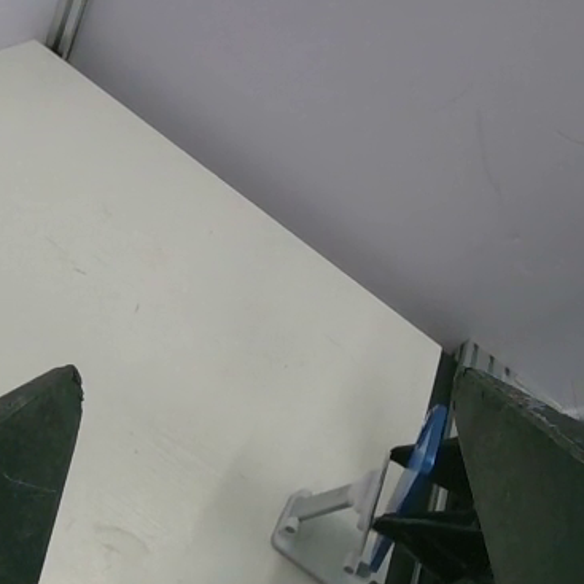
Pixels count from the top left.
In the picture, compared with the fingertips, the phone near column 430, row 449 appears lower.
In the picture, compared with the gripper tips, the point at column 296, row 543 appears lower.
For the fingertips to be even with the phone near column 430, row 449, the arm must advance 123mm.
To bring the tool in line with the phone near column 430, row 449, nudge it right.
